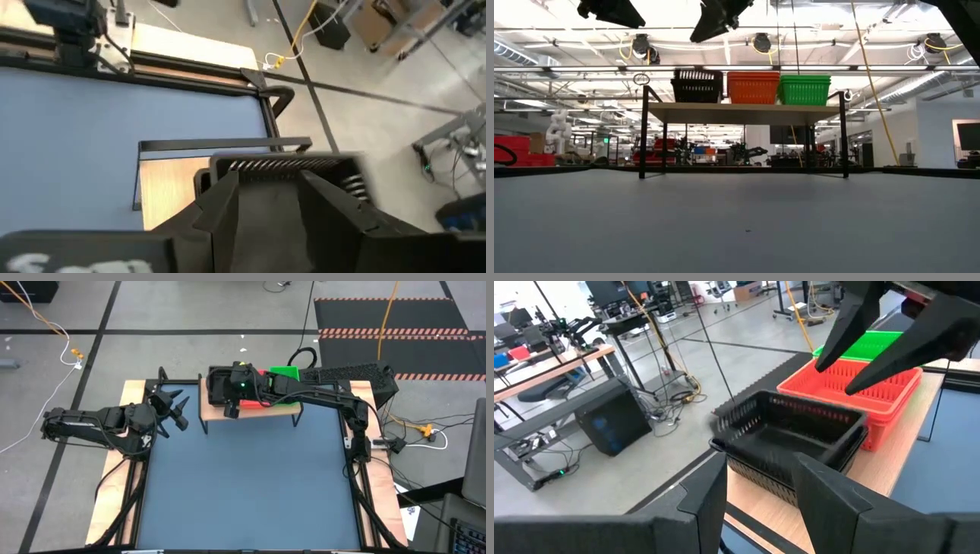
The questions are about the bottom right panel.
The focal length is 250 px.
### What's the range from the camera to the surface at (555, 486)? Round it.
221 cm

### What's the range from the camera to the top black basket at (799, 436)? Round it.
34 cm

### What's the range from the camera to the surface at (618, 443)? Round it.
234 cm

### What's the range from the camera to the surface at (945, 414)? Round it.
53 cm

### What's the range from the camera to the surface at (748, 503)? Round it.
29 cm

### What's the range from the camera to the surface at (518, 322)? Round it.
244 cm

